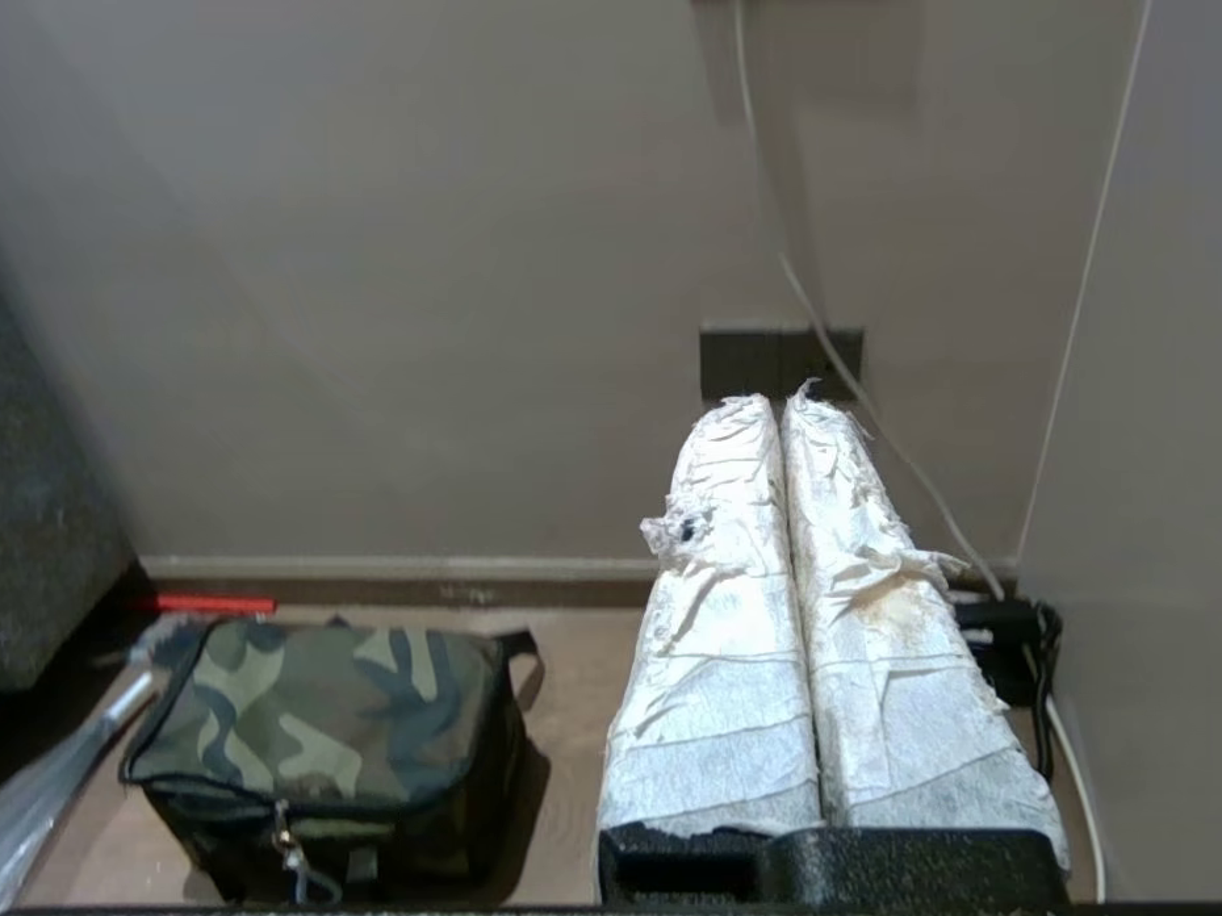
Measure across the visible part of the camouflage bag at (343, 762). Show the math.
Actual size ≈ 34.6 cm
Edges: (126, 754), (516, 769)
Size in pixels = √((516 - 126)² + (769 - 754)²) = 390 px
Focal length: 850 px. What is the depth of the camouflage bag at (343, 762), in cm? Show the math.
Distance from the camera = focal length · actual size / size in pixels = 850 · 34.6 / 390 = 75.4 cm
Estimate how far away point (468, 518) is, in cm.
106.8
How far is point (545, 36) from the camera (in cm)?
74.9
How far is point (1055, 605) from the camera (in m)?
0.952
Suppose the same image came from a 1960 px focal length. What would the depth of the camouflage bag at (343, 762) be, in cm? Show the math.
Distance from the camera = focal length · actual size / size in pixels = 1960 · 34.6 / 390 = 173.9 cm
